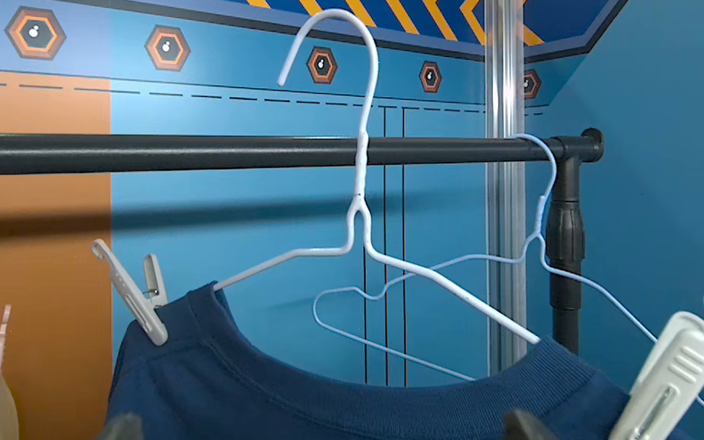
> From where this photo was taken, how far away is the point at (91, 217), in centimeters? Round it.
48 cm
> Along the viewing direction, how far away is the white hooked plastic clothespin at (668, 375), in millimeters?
208 mm
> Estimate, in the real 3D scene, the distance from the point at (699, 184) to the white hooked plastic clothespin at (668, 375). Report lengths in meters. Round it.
0.53 m
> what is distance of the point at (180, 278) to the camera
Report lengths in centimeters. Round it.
54 cm
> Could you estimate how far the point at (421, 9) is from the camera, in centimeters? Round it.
72 cm
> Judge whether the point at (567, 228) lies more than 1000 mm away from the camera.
no
